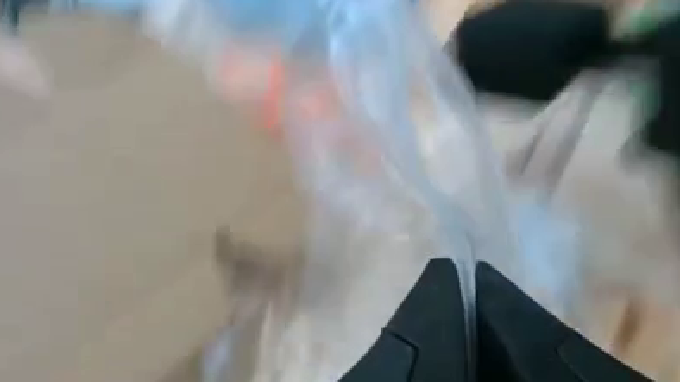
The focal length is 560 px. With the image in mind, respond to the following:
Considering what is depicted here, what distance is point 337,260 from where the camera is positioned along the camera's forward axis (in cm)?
24.3

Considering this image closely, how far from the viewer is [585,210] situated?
0.25 metres

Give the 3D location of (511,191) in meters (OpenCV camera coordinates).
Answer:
(0.081, 0.000, 0.256)

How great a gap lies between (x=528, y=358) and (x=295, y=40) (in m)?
0.26

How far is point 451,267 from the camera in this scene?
0.320 feet

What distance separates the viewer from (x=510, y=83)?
162mm

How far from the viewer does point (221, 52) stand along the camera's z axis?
0.30 meters

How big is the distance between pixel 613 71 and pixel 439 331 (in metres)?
0.12

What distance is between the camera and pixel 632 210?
0.25 metres

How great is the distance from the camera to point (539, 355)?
0.07 meters

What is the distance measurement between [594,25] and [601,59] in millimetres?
10

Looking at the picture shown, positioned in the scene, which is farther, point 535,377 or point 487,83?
point 487,83

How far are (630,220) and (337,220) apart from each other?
0.14 m

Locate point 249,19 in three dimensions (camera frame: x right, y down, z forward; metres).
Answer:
(-0.047, -0.090, 0.303)

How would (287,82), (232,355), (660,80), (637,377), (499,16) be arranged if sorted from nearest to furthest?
(637,377)
(660,80)
(499,16)
(232,355)
(287,82)

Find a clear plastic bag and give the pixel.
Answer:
(373,97)

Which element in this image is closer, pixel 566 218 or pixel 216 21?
pixel 566 218

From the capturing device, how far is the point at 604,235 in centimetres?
24.3
